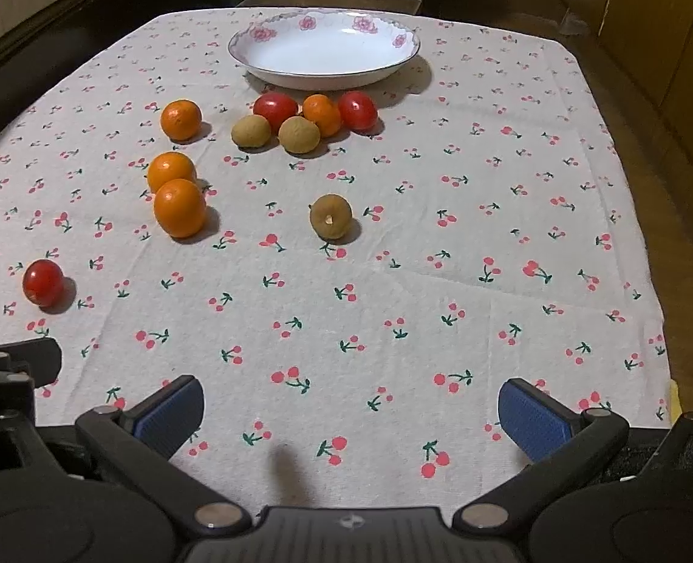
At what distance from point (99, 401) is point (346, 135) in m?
0.263

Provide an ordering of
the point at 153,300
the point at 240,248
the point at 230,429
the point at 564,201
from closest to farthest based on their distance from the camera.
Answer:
the point at 230,429 → the point at 153,300 → the point at 240,248 → the point at 564,201

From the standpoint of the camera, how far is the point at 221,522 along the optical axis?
0.181 feet

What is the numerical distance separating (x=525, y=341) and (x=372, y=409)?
0.093 m

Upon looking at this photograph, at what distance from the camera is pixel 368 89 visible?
394 millimetres

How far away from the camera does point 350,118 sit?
1.116 feet

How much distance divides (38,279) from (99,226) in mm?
69

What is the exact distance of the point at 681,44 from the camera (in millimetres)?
636

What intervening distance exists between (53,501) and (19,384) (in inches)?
1.76

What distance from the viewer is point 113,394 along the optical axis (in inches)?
8.27

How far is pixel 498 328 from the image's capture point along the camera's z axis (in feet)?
0.785

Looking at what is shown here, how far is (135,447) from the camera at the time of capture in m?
0.071

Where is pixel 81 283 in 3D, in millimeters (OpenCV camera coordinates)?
(-168, 2, 252)

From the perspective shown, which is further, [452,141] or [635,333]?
[452,141]

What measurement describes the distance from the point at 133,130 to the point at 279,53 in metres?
0.178

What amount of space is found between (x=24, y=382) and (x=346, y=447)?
14.9 cm

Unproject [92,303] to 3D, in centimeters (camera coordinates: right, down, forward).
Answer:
(-15.4, 1.4, 24.3)

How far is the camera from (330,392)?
218mm

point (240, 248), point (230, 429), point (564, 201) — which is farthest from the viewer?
point (564, 201)

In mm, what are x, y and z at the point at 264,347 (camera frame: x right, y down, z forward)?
(-43, 35, 232)

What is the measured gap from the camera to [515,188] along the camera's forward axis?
1.024 feet

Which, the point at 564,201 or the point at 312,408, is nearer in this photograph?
the point at 312,408

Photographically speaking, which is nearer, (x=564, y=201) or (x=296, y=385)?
(x=296, y=385)
